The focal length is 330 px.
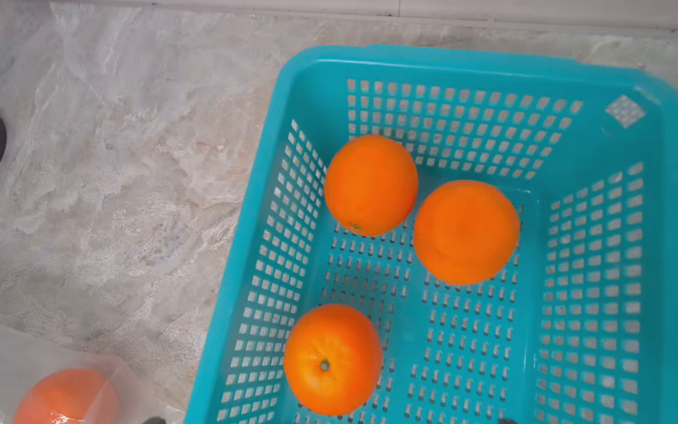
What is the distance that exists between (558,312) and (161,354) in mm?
361

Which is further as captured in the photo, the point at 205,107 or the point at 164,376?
the point at 205,107

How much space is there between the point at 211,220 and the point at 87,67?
292mm

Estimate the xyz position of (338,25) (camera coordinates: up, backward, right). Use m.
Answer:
(0.209, -0.420, -0.003)

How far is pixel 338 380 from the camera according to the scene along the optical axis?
0.739 ft

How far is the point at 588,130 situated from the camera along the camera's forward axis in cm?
24.6

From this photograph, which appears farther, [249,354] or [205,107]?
[205,107]

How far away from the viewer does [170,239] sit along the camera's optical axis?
0.353 metres

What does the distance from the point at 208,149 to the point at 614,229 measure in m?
0.382

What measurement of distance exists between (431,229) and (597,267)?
0.113 m

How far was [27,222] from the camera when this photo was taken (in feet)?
1.256

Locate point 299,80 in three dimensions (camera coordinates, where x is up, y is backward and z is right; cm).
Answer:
(9.3, -26.3, -3.1)

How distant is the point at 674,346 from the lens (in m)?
0.172

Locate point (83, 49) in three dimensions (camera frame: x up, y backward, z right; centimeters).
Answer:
(20.7, -46.2, -35.4)

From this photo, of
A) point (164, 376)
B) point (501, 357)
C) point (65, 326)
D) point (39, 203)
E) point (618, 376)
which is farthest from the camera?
point (39, 203)

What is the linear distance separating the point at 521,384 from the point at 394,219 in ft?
0.543

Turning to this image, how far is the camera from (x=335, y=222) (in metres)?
0.333

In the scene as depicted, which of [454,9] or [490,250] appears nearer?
[490,250]

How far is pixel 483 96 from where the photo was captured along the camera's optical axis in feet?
0.823

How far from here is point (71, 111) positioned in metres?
0.429

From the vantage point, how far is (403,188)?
0.266 m

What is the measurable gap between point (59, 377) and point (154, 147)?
243 millimetres

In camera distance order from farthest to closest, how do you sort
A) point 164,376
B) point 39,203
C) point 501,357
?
point 39,203
point 164,376
point 501,357
